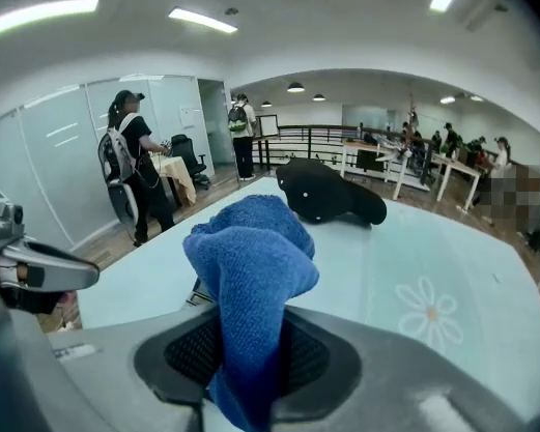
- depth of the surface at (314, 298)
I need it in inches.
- Roughly 8.9 inches.
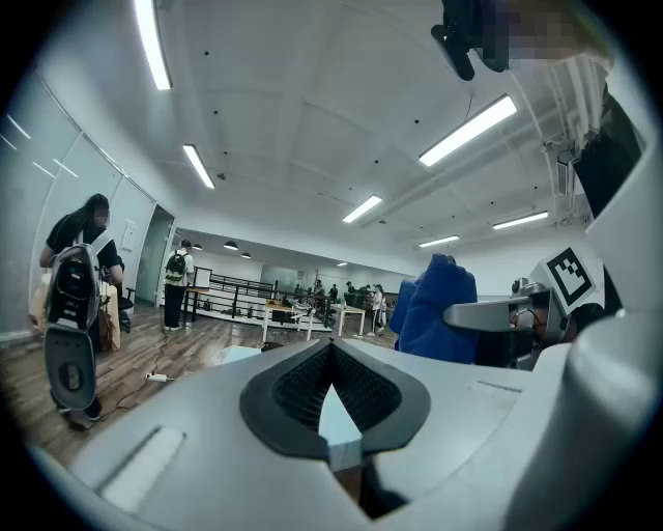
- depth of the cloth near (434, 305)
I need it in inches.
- Roughly 6.0 inches.
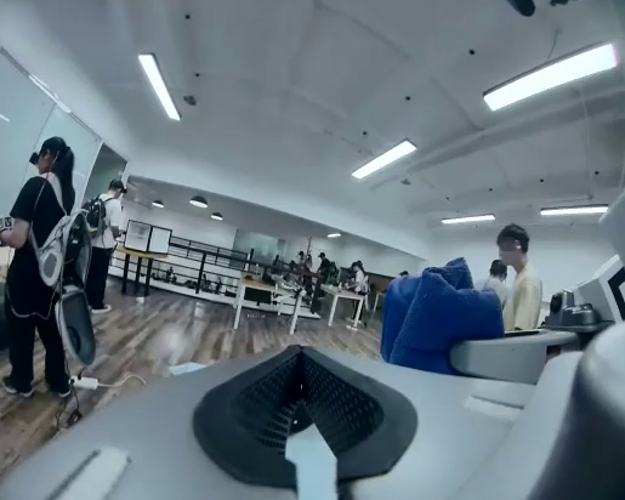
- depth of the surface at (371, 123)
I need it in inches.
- Roughly 100.6 inches.
